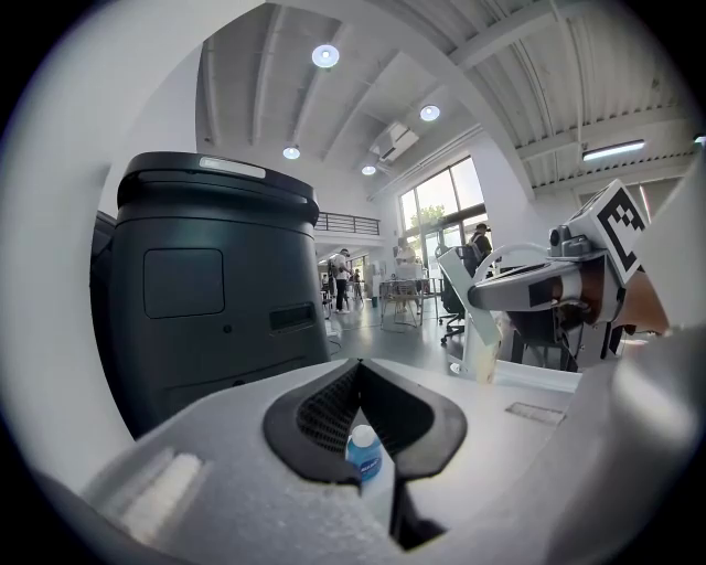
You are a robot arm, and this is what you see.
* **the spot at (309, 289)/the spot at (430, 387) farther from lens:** The spot at (309, 289).
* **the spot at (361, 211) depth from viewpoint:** 21 feet.
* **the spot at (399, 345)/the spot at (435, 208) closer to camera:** The spot at (399, 345).
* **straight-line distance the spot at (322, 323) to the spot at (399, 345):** 6 feet.
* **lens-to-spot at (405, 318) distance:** 10 feet.
